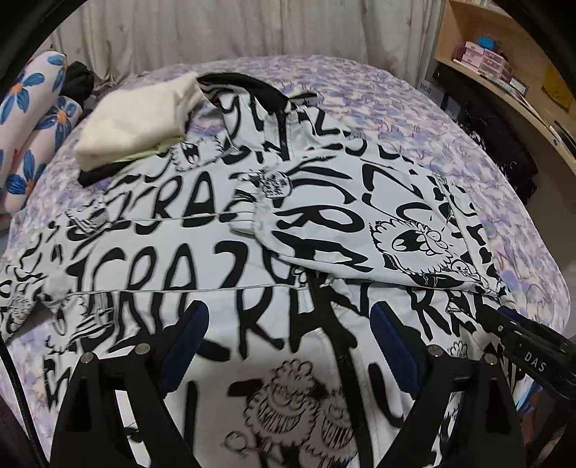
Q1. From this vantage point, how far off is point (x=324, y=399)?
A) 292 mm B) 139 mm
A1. B

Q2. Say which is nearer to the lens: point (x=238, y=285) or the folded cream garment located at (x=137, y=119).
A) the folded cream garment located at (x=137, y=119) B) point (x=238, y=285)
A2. B

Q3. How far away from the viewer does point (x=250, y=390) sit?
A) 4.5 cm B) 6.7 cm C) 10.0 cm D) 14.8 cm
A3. D

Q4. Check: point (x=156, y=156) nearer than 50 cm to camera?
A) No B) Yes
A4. B

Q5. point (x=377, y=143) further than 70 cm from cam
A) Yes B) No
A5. B

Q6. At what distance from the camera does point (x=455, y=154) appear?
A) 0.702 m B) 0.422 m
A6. B

